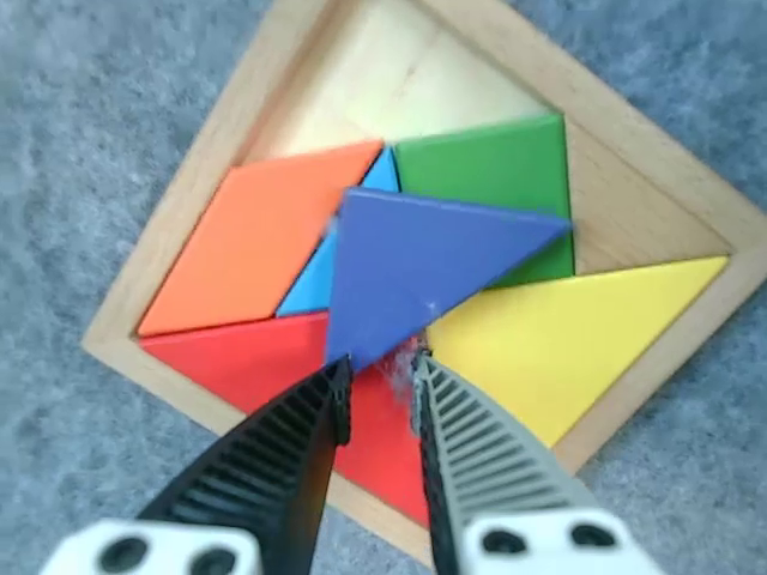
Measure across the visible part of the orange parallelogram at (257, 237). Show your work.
Actual size ~ 2.5 cm
Edge pixels: (208, 205), (303, 267)
Size in pixels = sqrt((303 - 208)**2 + (267 - 205)**2) = 113 px
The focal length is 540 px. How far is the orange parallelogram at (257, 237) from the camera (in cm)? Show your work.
Depth = focal length * actual size / size in pixels = 540 * 2.5 / 113 = 11.9 cm
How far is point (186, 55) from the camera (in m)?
0.122
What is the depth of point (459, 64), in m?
0.116
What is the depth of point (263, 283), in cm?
12.6
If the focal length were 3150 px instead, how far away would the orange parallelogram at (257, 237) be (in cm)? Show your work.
Depth = focal length * actual size / size in pixels = 3150 * 2.5 / 113 = 69.7 cm
